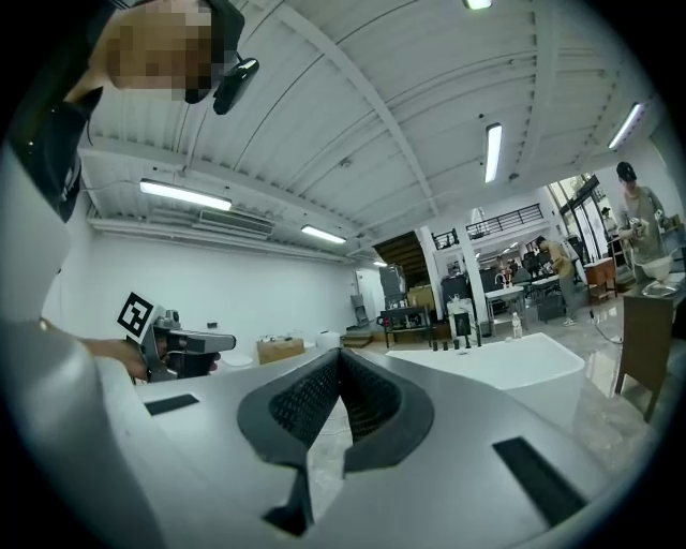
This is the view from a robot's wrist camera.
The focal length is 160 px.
pixel <447, 233> distance from viewpoint = 8.14 metres.
pixel <266, 322> compared to pixel <347, 294>, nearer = Pixel <266, 322>.
pixel <354, 255> z-depth = 5.39 metres.
pixel <280, 226> distance to camera = 3.28 metres.
pixel <273, 210> camera distance = 2.71 metres.
